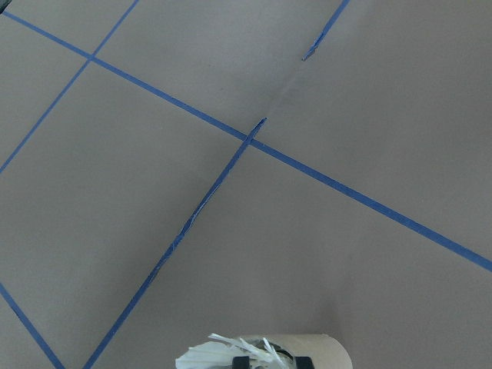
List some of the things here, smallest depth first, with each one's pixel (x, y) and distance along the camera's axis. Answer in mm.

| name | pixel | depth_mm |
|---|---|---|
| blue tape | [23, 318] | 526 |
| blue tape | [333, 19] | 536 |
| blue tape | [20, 21] | 826 |

